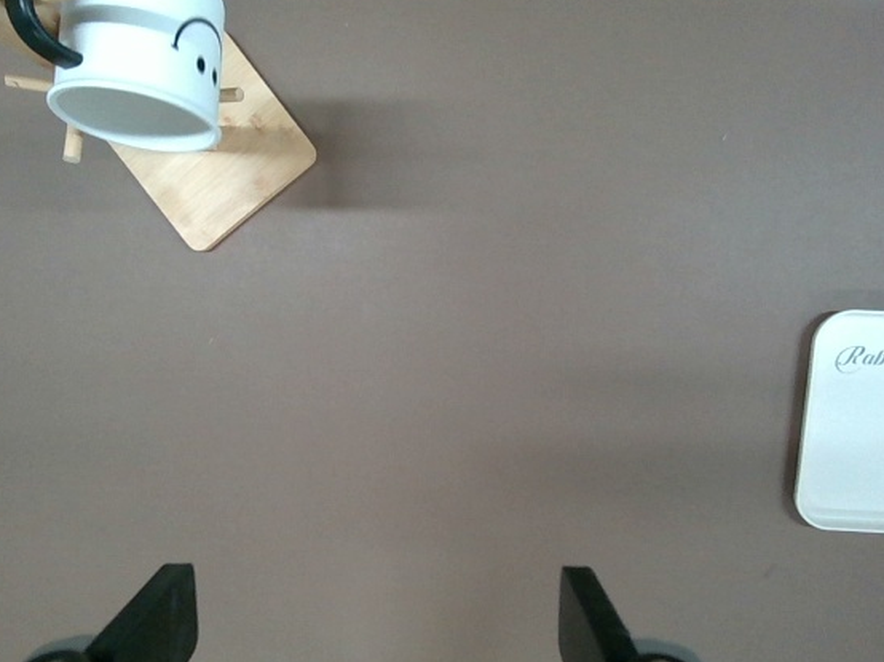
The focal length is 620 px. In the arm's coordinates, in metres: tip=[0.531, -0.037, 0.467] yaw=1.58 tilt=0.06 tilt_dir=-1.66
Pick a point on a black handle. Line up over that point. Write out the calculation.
Black handle: at (19, 3)
Where the gripper would land: (435, 388)
Gap right in the picture ≈ -0.186 m
Gap up in the picture ≈ 0.230 m
Picture right, in the arm's axes = (cos(yaw), sin(yaw)) = (cos(1.58), sin(1.58)) = (-0.009, 1.000)
Picture up, in the arm's axes = (-sin(yaw), cos(yaw)) = (-1.000, -0.009)
Move = gap right × picture right + gap up × picture up = -0.186 × (-0.009, 1.000) + 0.230 × (-1.000, -0.009) = (-0.228, -0.188) m
Goal = tip + move = (0.531, -0.037) + (-0.228, -0.188) = (0.303, -0.225) m
Length of the move = √((-0.228)² + (-0.188)²) = 0.296 m
Lined up before the move (within 0.02 m)? 0.296 ≥ 0.02, so no
